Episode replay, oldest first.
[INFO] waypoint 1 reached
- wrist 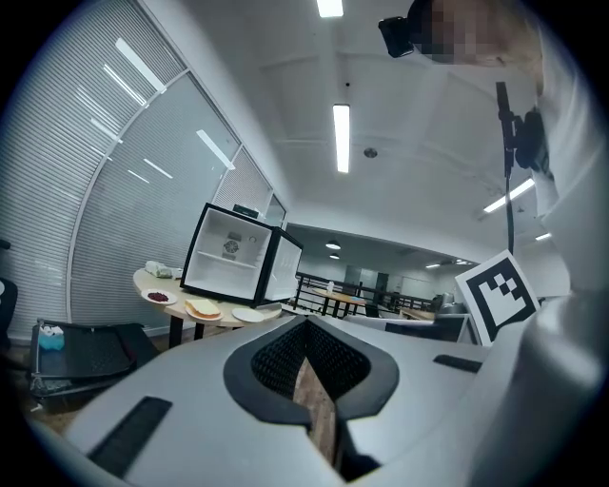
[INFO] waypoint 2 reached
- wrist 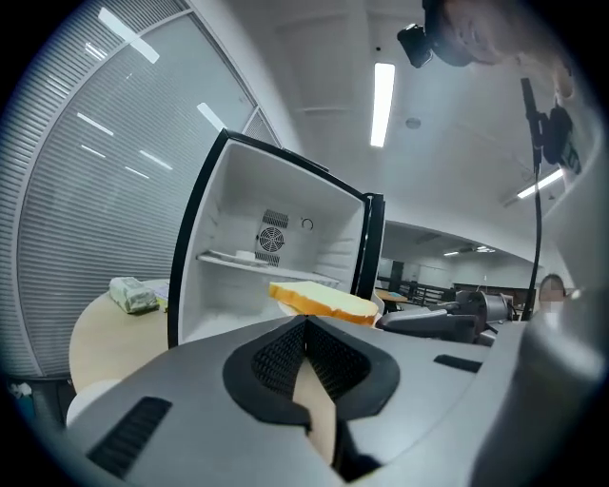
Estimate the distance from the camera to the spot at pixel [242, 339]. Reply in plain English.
Estimated at 7 centimetres.
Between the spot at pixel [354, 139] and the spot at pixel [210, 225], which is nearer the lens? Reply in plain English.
The spot at pixel [210, 225], by the look of it.
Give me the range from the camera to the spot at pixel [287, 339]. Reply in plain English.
Close to 8 centimetres.
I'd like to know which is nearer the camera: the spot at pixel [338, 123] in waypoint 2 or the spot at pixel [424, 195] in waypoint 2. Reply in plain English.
The spot at pixel [338, 123] in waypoint 2 is nearer the lens.
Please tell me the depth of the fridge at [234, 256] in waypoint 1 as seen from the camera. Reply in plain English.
92 centimetres, roughly.
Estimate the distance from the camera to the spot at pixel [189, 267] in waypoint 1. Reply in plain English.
62 centimetres, roughly.
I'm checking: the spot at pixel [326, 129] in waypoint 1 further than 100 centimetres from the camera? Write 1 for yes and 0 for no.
1
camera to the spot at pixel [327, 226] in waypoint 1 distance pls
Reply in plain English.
Depth: 346 centimetres.
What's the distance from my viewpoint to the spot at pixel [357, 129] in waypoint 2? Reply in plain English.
The spot at pixel [357, 129] in waypoint 2 sits about 196 centimetres away.
